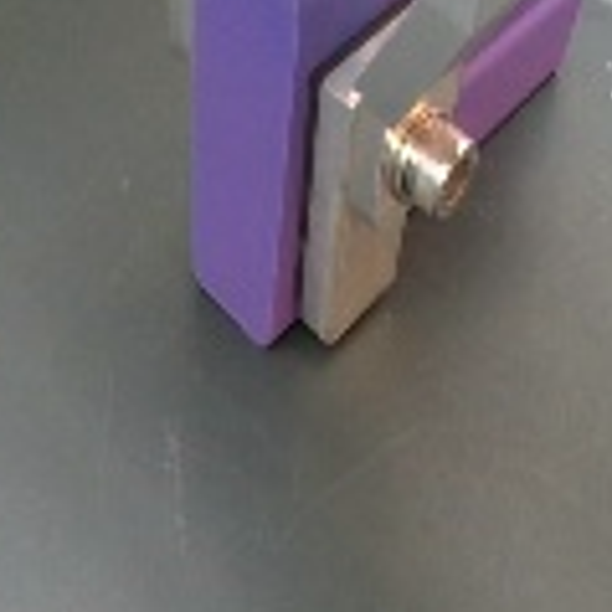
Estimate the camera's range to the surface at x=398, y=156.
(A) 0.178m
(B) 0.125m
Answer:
B
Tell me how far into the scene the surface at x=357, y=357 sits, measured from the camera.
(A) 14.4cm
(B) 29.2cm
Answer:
A
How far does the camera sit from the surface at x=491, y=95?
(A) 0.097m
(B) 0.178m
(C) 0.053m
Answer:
B
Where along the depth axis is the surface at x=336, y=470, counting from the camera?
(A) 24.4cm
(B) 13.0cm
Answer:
B
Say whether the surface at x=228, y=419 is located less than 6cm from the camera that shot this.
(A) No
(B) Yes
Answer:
A
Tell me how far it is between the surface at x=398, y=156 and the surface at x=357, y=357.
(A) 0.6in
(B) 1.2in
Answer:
B
